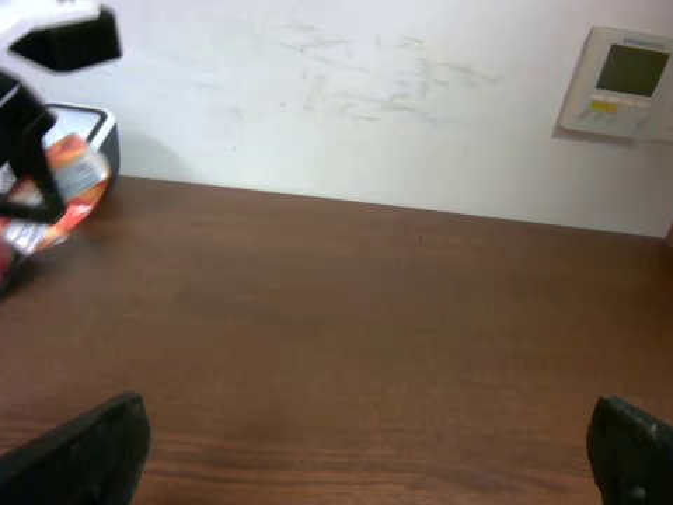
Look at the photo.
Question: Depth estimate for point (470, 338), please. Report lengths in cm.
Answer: 40.1 centimeters.

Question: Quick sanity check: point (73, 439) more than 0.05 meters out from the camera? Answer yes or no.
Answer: Yes.

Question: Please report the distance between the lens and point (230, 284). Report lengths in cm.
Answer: 42.8 centimeters.

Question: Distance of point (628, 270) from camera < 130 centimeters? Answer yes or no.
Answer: Yes.

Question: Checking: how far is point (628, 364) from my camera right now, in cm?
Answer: 39.7 centimeters.

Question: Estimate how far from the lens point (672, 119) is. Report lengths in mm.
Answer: 602 millimeters.

